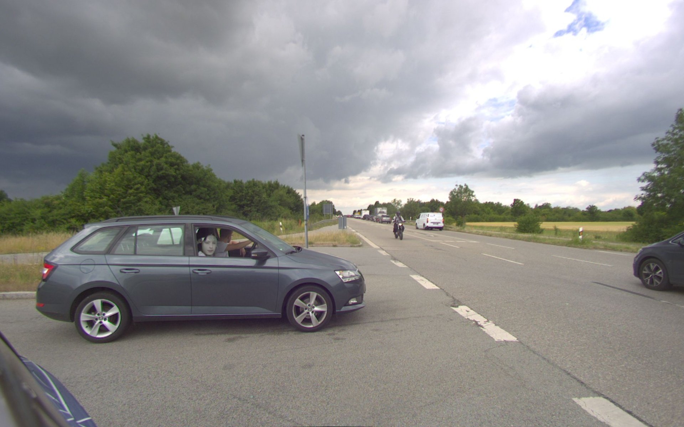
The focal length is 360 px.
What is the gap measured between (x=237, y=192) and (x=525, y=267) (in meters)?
38.4

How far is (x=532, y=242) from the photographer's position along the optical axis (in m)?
22.9

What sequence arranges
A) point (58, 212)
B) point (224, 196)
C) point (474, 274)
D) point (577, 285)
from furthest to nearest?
point (224, 196), point (58, 212), point (474, 274), point (577, 285)

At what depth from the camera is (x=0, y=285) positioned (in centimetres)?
685

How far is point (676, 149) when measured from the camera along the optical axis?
21009 millimetres

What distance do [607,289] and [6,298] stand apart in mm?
11536

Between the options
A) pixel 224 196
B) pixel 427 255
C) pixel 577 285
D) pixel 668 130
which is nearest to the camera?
pixel 577 285

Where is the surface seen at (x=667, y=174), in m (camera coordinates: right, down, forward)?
(18.70, -2.08, 20.08)

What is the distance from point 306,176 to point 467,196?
1936 inches

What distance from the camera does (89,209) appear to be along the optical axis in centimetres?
2929

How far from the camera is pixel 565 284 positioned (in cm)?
795

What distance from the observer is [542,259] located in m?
12.6

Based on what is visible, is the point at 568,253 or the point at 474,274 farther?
the point at 568,253

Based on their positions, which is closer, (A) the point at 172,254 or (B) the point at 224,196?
(A) the point at 172,254

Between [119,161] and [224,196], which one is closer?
[119,161]

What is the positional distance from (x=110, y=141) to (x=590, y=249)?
135 ft

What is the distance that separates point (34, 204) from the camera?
93.0ft

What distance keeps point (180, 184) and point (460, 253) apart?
31.2 m

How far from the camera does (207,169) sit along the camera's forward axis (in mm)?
38889

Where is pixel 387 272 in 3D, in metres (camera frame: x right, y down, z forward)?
(1.33, 1.51, 9.26)

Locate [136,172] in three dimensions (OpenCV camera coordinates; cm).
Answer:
(-1850, -360, 3284)

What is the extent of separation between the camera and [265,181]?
5924 cm

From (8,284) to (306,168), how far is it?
6302 mm
